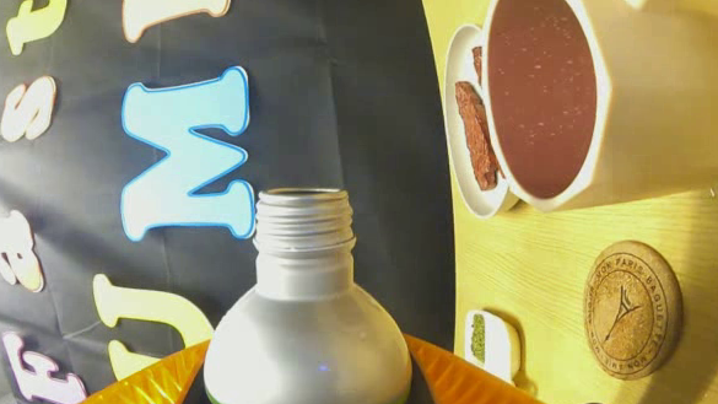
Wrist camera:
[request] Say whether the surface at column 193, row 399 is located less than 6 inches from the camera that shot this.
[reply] yes
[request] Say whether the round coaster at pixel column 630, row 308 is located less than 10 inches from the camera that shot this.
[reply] yes
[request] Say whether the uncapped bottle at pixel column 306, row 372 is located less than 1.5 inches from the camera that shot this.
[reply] no
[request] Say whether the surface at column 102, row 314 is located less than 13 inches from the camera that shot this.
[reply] no
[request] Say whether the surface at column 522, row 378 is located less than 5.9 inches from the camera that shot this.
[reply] no
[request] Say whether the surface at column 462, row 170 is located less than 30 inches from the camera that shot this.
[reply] yes
